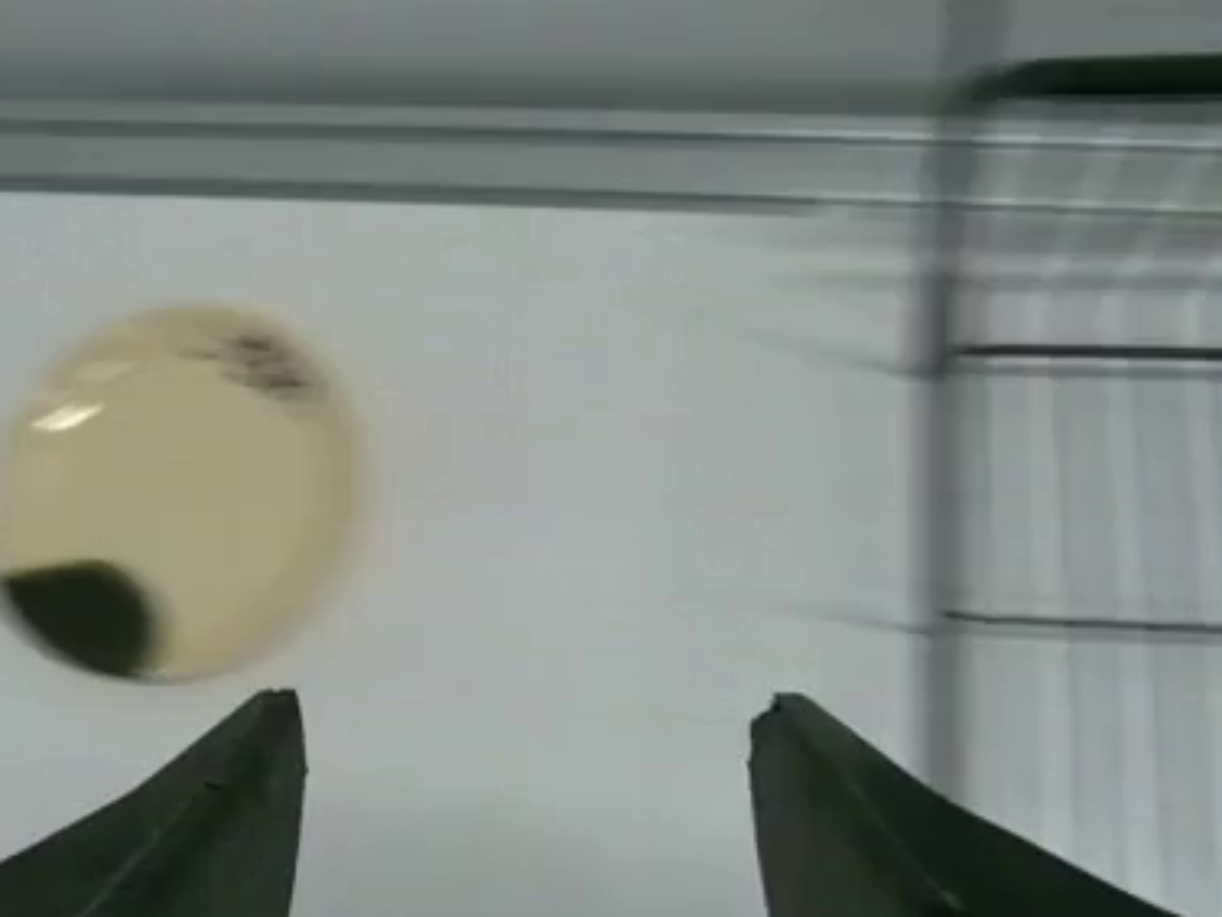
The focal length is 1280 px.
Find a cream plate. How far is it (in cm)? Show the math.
Position in the image: (167, 492)
Edge pixels: (172, 310), (172, 681)
Size in the image = 681 - 310 = 371 px
True size ≈ 14.9 cm
Depth = focal length · true size / size in the image = 1280 · 14.9 / 371 = 51.4 cm
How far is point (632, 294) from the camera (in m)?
0.500
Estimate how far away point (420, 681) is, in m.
0.460
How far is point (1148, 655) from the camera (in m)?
0.433
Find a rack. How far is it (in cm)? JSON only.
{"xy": [944, 323], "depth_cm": 48.0}
